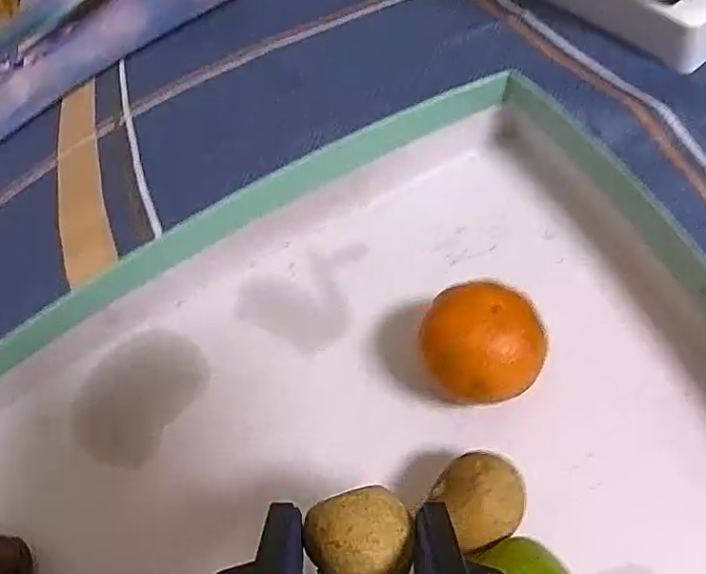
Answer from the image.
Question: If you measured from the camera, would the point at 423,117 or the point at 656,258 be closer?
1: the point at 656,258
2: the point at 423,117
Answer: 1

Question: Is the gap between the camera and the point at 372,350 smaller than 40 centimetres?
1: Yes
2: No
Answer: 1

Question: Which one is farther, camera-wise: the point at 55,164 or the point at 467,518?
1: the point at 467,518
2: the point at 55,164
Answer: 2

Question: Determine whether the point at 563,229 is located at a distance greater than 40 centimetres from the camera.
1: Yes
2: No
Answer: 2

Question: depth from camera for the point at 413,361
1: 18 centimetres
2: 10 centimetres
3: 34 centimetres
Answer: 1

